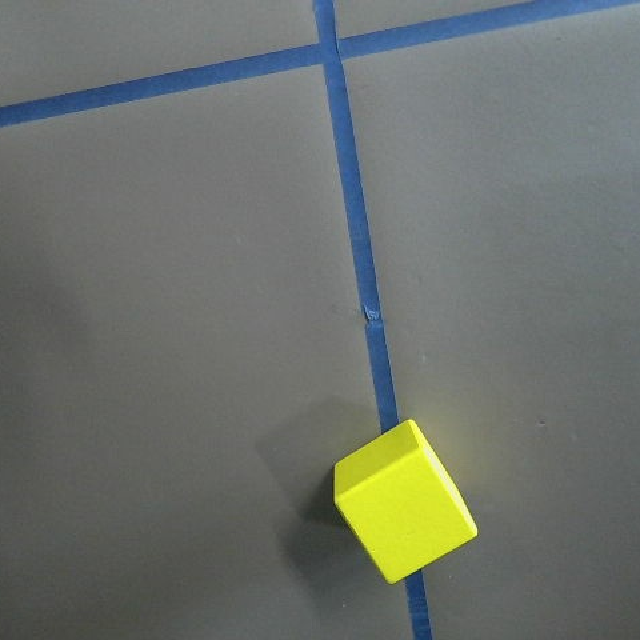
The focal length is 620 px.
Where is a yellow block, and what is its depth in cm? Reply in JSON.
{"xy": [398, 496], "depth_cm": 28.0}
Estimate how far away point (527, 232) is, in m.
0.309
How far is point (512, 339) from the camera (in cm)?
31.6
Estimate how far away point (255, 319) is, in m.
0.323
